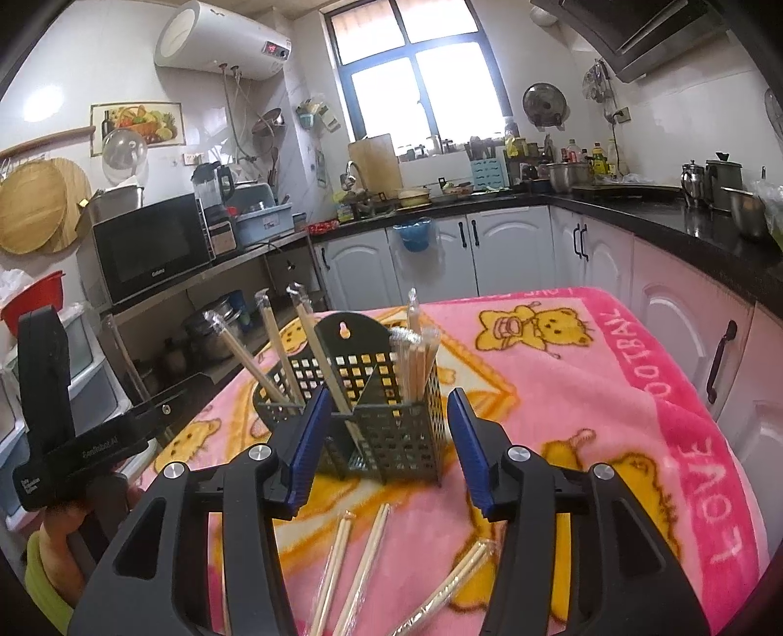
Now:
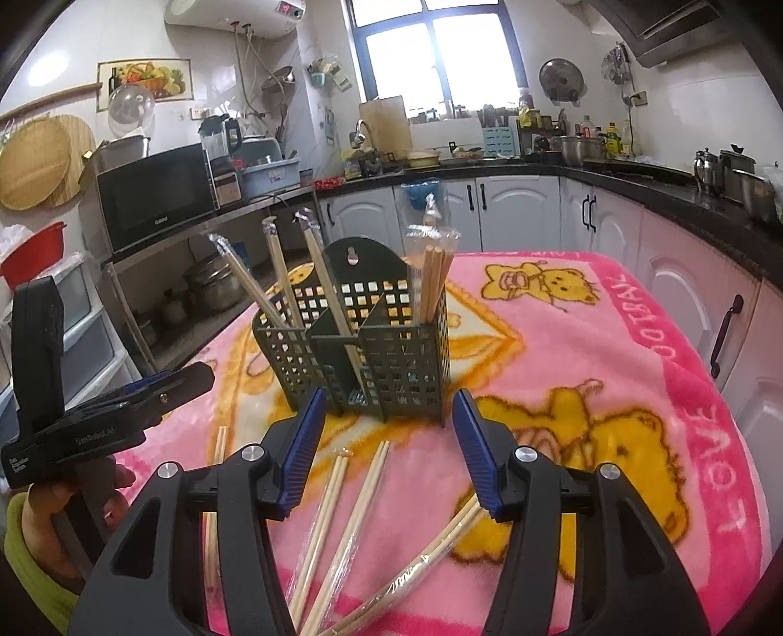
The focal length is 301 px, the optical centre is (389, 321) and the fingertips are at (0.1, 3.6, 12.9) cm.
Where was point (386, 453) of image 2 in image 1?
[387, 514]
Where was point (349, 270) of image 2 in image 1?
[342, 344]
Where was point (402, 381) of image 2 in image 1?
[398, 450]
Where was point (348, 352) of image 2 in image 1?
[347, 425]
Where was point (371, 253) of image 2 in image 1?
[362, 327]
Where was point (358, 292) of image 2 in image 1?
[352, 364]
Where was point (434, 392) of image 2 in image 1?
[430, 459]
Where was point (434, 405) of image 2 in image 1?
[430, 469]
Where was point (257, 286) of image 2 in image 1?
[254, 357]
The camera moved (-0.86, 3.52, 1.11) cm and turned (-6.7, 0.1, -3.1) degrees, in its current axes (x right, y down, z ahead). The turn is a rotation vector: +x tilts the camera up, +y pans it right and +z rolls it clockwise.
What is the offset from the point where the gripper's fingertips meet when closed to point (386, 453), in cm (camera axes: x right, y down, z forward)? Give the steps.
Match in image 1: (387, 514)
Lens distortion: too large to triangulate
Estimated depth ≈ 24.5 cm
Right of the camera ≈ -0.2 cm
Down from the camera ≈ 11.6 cm
From the fingertips = (right, down, depth) − fingertips = (-0.2, 11.6, 24.5) − (0.1, 3.6, 12.9) = (-0.3, 8.0, 11.6) cm
Between the fingers? no
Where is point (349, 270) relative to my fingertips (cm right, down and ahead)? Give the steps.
Match in image 1: (342, 344)
Lens distortion: small
Corrected for the turn = (342, 344) rotated by (6.7, -0.1, 3.1) degrees = (341, 306)
Shift in y = 306 − 270 = 36 px
Pixels from centre = 306 − 321 = -15 px
Depth = (focal length × move down − pixels from centre × move ahead) ÷ shift = (301 × 3.52 − (-15) × 1.11) ÷ 36 = (1059.52 − (-16.65)) ÷ 36 = 1076.17 ÷ 36 = 29.9 cm
Right of the camera = (x − centre x) × depth ÷ focal length = (349 − 389) × 29.9 ÷ 301 = -4.0 cm
Down from the camera = (y − centre y) × depth ÷ focal length = (270 − 321) × 29.9 ÷ 301 = -5.1 cm
From the fingertips = (right, down, depth) − fingertips = (-4.0, -5.1, 29.9) − (0.1, 3.6, 12.9) = (-4.1, -8.7, 17.0) cm
Between the fingers? no
